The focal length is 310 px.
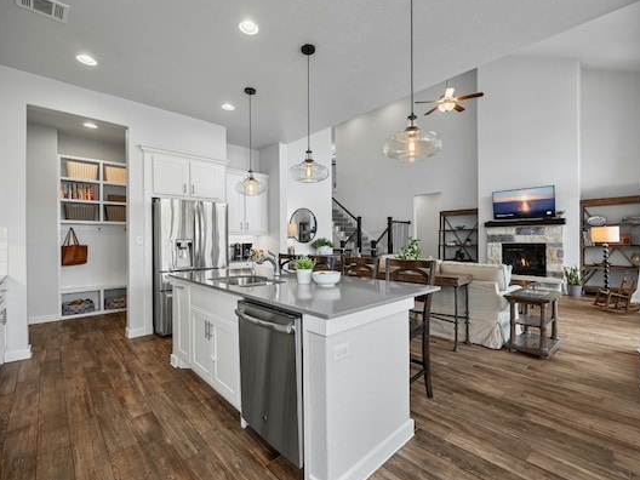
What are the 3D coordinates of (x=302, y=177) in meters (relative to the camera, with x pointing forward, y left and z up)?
(3.51, 0.20, 0.70)

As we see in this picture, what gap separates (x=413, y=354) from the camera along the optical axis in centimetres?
335

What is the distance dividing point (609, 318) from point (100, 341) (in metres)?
7.13

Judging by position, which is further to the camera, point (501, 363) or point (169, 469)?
point (501, 363)

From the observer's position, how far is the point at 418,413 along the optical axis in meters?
2.21

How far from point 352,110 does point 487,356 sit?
143 inches

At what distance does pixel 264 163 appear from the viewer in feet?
21.1

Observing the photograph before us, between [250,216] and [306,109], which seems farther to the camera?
[250,216]

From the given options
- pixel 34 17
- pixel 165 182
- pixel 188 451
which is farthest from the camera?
pixel 165 182

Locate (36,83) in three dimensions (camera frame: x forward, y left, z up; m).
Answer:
(3.50, 3.18, 1.76)

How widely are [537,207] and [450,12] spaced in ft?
19.1

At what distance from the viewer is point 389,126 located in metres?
10.0

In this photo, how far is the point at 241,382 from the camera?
198 cm

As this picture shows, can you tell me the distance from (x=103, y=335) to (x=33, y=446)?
2431 mm

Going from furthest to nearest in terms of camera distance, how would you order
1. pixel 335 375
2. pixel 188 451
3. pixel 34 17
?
pixel 34 17 → pixel 188 451 → pixel 335 375

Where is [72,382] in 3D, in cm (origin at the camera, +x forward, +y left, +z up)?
(273, 219, -126)

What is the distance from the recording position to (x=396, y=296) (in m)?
1.83

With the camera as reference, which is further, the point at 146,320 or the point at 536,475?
the point at 146,320

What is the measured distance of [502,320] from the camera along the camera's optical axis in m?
3.49

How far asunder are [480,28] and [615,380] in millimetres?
3255

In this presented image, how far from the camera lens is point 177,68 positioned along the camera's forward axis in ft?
11.1

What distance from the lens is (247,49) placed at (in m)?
3.04

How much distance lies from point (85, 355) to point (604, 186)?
9395 mm
